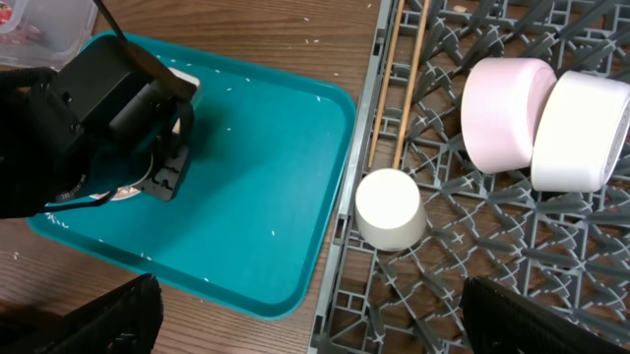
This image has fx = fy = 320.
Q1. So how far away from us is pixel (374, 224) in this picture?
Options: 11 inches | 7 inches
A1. 11 inches

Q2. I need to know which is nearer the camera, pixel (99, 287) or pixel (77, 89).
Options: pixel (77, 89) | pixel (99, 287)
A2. pixel (77, 89)

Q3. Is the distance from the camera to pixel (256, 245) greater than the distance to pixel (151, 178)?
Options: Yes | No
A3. Yes

